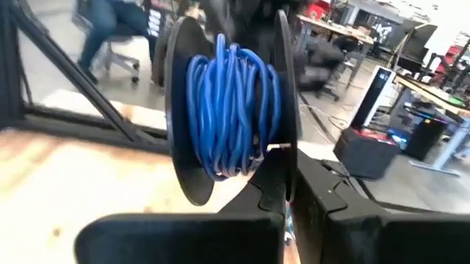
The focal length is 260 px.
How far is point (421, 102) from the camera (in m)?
3.124
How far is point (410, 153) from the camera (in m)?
2.966
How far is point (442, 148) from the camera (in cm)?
292.7
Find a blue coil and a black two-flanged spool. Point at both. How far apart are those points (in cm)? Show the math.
Blue coil: pixel (232, 135), depth ≈ 10.6 cm
Black two-flanged spool: pixel (189, 44), depth ≈ 11.4 cm
Gap in the image plane ≈ 4.4 cm
Depth gap = 11.4 - 10.6 = 0.8 cm
Distance = √(gap in the image plane² + depth gap²) = √(4.4² + 0.8²) = 4.5 cm
